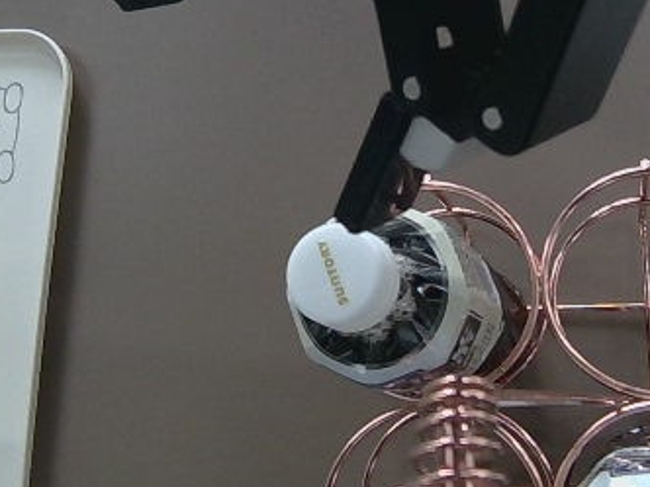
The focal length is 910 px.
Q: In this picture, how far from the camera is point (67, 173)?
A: About 0.532 m.
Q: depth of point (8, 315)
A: About 0.527 m.
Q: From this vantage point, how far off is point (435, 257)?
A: About 0.293 m.
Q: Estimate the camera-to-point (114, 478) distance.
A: About 0.502 m.
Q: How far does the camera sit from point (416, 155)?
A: About 0.194 m.
